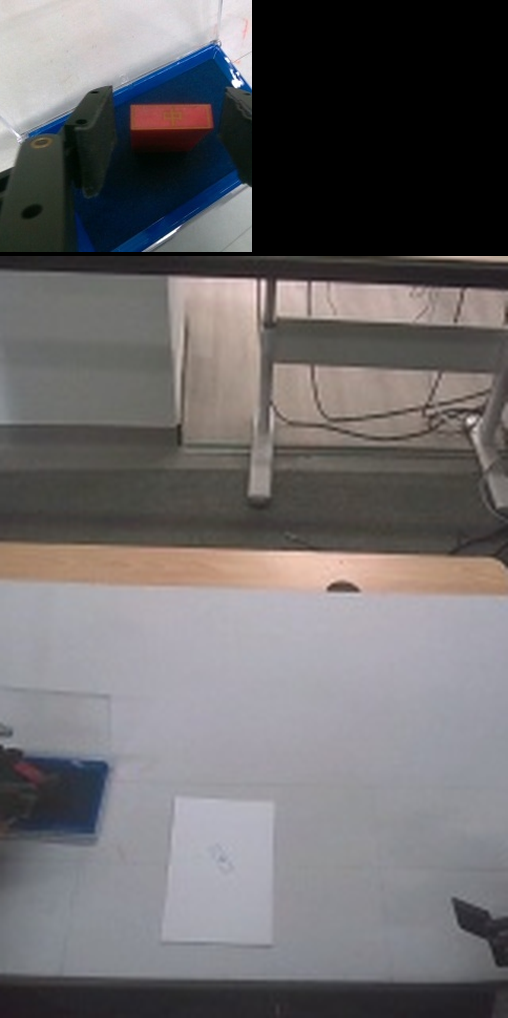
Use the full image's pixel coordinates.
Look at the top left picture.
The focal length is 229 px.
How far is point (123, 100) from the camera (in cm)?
13.6
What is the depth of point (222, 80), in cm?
14.5
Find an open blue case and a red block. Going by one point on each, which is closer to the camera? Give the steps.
Open blue case: pixel (150, 210), depth: about 11.8 cm
Red block: pixel (171, 126), depth: about 9.2 cm
Depths: 9.2 < 11.8
Closer to the camera: red block
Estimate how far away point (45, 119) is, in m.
0.145
